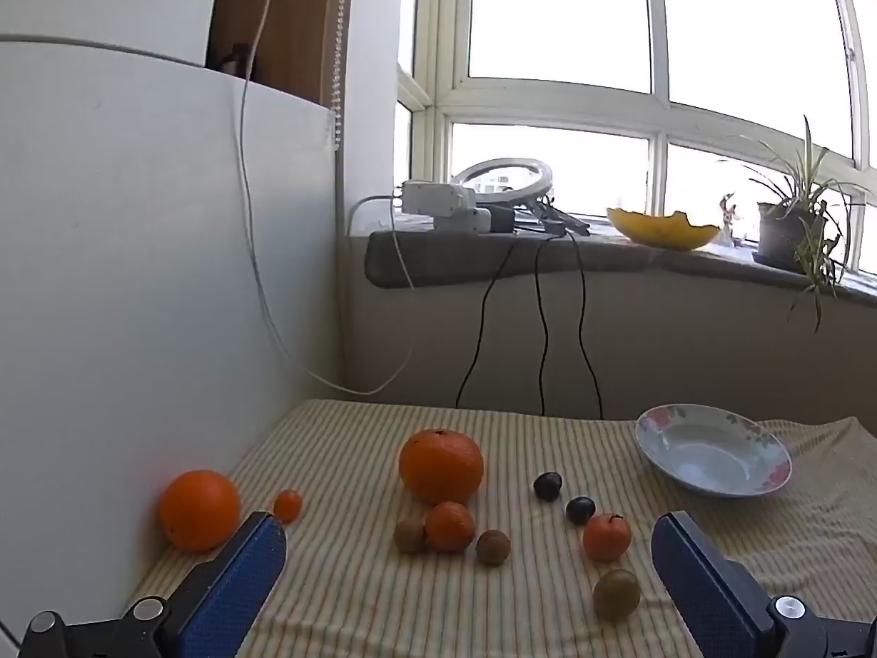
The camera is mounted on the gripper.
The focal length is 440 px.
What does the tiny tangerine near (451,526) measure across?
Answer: 1.4 inches
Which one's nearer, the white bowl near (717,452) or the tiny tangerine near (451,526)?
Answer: the tiny tangerine
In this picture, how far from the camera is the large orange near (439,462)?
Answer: 13.8 inches
